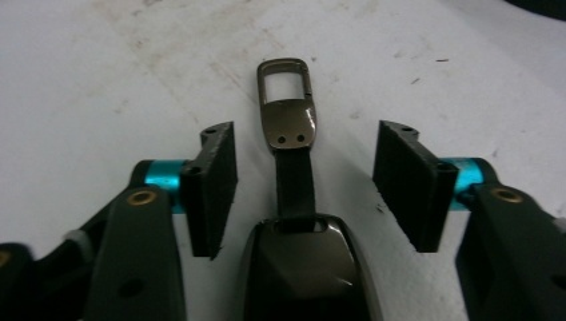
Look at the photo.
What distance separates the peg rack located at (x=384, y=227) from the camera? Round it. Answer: No peg rack in this image
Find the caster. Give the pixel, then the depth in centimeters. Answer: No caster in this image
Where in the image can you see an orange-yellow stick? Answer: Not found
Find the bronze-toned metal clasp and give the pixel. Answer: (x=285, y=96)
